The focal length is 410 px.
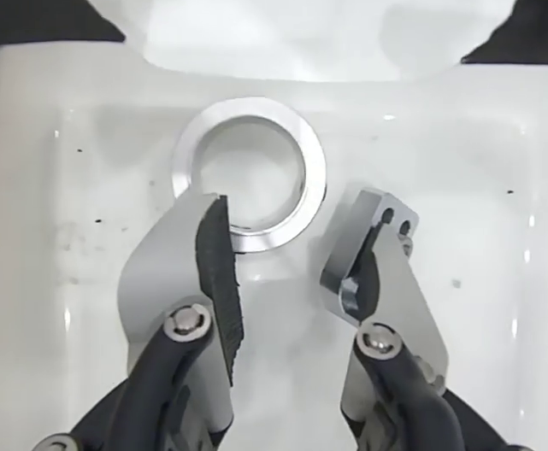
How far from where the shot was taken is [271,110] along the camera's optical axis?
129mm

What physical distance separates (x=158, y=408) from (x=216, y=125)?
3.47 inches

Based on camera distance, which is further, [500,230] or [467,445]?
[500,230]

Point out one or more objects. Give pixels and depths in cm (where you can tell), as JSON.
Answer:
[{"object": "clear plastic tray", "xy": [514, 79]}, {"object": "small metal block", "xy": [356, 233], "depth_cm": 12.3}, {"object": "metal ring", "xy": [251, 184]}]

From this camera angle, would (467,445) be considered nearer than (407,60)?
Yes

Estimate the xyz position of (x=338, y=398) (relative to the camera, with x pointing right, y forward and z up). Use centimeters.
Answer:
(2.2, 13.9, -6.0)

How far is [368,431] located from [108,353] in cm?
9.3

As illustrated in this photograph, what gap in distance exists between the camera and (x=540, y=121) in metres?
0.14

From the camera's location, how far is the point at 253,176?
134 millimetres

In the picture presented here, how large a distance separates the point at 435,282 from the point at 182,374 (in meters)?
0.10

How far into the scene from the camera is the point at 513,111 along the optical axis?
139 mm

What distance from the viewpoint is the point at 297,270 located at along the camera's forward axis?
0.14 meters

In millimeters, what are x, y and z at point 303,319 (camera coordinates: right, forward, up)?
(10, 137, -32)

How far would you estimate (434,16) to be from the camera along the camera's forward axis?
137 mm

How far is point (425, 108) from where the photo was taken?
137 mm

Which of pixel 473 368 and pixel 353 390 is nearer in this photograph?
pixel 353 390

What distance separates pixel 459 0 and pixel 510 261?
9.1 centimetres

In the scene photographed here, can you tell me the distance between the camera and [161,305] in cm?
8.6
